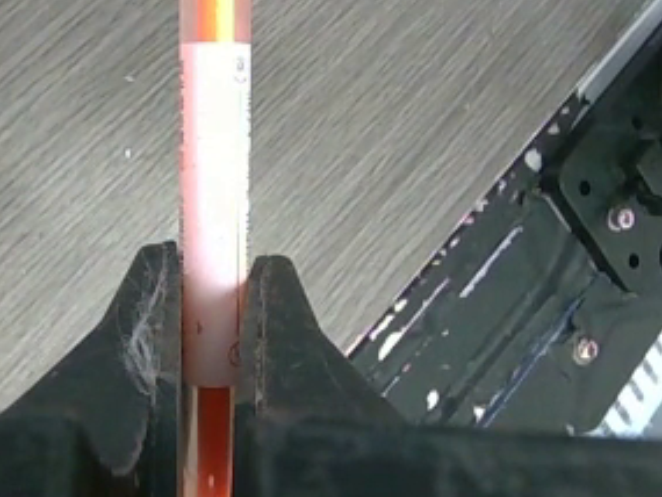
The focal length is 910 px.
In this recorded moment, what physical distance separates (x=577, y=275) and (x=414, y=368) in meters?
0.09

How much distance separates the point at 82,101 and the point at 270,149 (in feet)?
0.22

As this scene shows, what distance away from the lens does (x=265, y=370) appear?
0.314 feet

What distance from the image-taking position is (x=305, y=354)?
0.332 feet

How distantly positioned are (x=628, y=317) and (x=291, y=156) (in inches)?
6.74

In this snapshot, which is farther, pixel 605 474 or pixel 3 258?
pixel 3 258

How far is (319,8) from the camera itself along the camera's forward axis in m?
0.31

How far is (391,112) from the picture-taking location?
1.094 feet

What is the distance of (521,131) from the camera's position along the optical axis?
36.8 cm

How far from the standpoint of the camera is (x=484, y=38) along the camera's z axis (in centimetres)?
35.5

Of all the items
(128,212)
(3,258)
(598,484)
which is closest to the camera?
(598,484)

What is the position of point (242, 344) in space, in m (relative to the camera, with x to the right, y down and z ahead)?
(-0.010, 0.011, 0.105)

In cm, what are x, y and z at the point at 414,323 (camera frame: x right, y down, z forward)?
(3.0, 2.7, 34.4)

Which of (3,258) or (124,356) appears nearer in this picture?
(124,356)

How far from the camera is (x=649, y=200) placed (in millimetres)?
388

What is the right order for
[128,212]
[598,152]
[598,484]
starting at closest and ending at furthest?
[598,484], [128,212], [598,152]

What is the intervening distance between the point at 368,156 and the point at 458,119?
0.04 meters

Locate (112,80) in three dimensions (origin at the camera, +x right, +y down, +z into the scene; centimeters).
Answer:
(-6.8, -5.3, 27.6)

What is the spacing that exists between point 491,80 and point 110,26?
155mm

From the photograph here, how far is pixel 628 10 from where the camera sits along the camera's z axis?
396 millimetres

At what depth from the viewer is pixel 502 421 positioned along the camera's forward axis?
367 millimetres

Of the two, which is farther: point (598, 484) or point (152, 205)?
point (152, 205)

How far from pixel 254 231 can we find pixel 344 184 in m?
0.04
